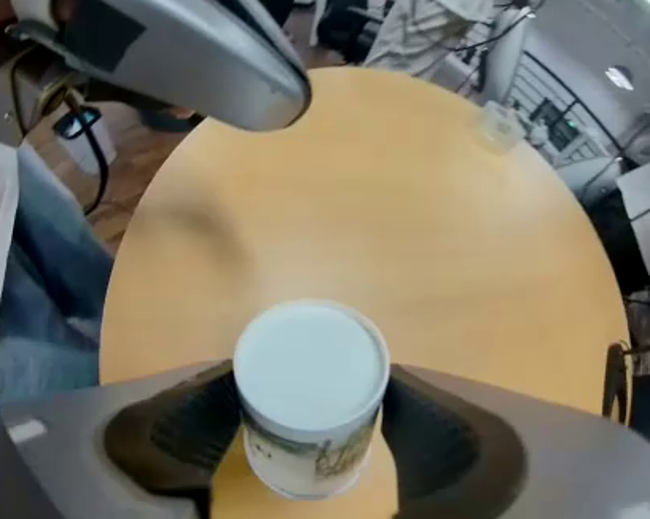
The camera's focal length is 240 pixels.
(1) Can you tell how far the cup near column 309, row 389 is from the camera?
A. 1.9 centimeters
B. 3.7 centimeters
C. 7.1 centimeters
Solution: C. 7.1 centimeters
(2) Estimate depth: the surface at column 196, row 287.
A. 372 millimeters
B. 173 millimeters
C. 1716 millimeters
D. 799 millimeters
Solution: B. 173 millimeters
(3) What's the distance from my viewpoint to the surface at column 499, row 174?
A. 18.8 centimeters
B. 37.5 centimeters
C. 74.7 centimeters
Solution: B. 37.5 centimeters
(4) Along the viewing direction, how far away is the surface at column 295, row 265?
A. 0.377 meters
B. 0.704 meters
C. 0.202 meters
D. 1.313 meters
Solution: C. 0.202 meters
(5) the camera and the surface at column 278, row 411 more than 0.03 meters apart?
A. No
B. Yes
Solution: B. Yes
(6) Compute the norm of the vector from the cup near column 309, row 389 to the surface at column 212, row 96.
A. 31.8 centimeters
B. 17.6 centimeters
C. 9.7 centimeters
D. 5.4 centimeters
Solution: C. 9.7 centimeters
